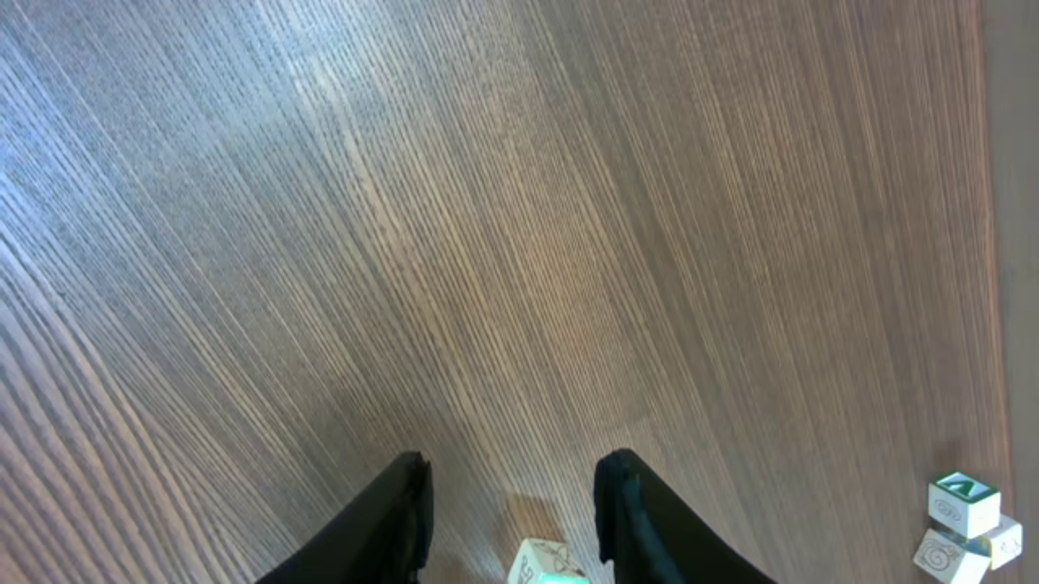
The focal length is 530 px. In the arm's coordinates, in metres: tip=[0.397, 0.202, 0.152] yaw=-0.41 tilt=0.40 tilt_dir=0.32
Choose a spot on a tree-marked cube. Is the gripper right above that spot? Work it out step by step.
Tree-marked cube: at (961, 497)
Where the gripper would land: (414, 297)
Gap right in the picture ≈ 0.385 m
Gap up in the picture ≈ -0.164 m
Picture right, in the arm's axes = (cos(yaw), sin(yaw)) = (cos(-0.41), sin(-0.41)) = (0.917, -0.399)
Picture up, in the arm's axes = (-sin(yaw), cos(yaw)) = (0.399, 0.917)
Move = gap right × picture right + gap up × picture up = 0.385 × (0.917, -0.399) + (-0.164) × (0.399, 0.917) = (0.288, -0.304) m
Target = tip + move = (0.397, 0.202) + (0.288, -0.304) = (0.685, -0.102) m
Length of the move = √(0.288² + (-0.304)²) = 0.419 m
Lined up (within 0.02 m)? 0.419 ≥ 0.02, so no
